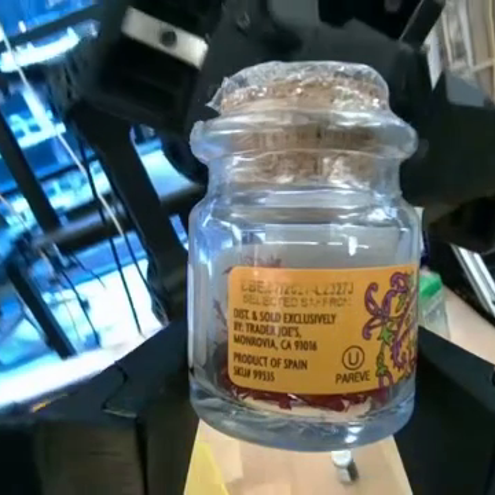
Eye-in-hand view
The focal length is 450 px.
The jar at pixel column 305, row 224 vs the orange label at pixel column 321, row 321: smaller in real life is the orange label.
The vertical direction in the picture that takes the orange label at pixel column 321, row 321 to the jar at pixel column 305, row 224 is up.
